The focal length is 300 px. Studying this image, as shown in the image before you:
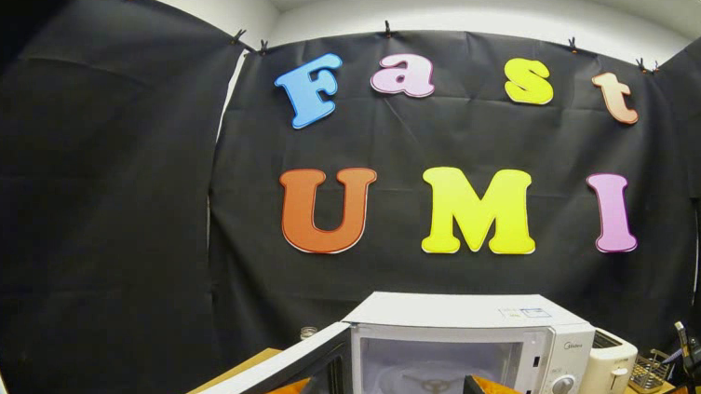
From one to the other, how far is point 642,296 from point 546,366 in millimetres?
651

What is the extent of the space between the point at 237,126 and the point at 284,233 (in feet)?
1.608

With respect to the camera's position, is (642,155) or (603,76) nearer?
(642,155)

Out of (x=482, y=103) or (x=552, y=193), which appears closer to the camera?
(x=552, y=193)

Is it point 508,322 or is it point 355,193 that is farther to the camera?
point 355,193

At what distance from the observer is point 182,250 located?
31.51 inches

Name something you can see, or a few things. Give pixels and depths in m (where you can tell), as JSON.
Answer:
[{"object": "bare glass turntable", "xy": [431, 386]}, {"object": "toaster", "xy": [612, 373], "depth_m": 0.260}, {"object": "white microwave", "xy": [476, 355]}]

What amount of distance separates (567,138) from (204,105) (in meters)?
1.213

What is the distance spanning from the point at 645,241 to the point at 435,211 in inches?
27.64

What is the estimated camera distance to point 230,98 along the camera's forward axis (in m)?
1.052

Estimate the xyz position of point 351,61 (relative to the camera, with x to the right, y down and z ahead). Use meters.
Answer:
(-0.019, -0.582, 1.023)

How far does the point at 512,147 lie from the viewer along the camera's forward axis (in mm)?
821

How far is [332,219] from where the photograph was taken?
2.879ft

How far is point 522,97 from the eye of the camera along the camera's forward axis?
2.797ft

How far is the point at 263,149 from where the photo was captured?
0.980m

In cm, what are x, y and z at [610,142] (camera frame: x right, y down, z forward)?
(83.4, -26.5, 70.3)

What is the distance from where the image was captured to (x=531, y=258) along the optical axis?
0.718m

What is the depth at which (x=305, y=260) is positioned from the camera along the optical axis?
33.61 inches
